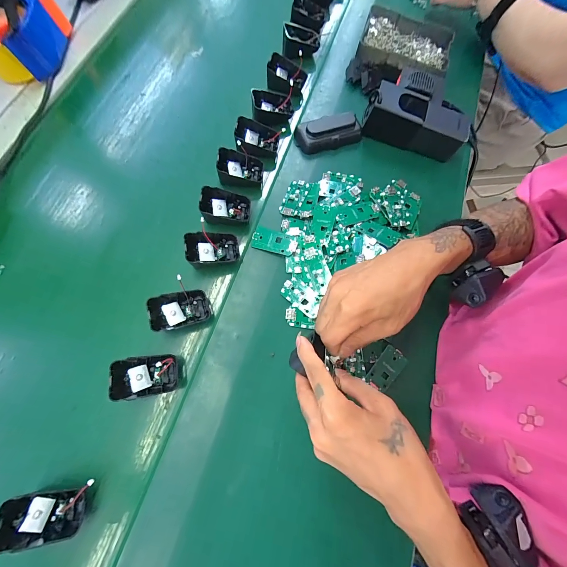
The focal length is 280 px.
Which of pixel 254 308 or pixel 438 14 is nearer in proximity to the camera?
pixel 254 308

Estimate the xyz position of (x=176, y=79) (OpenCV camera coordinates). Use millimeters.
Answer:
(-193, -369, 498)

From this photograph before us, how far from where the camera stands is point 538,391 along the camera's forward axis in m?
0.211

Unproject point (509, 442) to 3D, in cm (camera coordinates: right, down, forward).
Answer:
(18.2, 12.9, 22.3)

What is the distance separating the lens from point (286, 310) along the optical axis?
1.191ft

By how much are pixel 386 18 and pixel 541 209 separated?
0.472 metres

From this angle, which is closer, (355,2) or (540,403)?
(540,403)

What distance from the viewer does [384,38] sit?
0.514 meters

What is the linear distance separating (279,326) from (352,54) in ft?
1.818

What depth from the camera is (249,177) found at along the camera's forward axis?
1.392 ft

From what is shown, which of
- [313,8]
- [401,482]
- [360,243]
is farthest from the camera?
[313,8]

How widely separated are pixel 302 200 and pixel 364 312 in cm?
22.6

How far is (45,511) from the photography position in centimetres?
28.0

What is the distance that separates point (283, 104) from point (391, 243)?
0.990ft

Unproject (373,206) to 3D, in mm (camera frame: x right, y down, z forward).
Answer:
(133, -112, 405)

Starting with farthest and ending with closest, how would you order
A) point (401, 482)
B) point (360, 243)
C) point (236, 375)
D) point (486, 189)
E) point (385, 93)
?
1. point (486, 189)
2. point (385, 93)
3. point (360, 243)
4. point (236, 375)
5. point (401, 482)

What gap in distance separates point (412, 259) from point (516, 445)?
168mm

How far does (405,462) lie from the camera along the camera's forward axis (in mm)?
204

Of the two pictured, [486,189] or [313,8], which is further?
[486,189]

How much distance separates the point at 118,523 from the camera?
11.65 inches

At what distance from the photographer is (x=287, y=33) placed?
496mm

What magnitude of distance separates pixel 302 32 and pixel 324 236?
1.345 feet

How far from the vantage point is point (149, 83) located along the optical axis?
0.488 meters
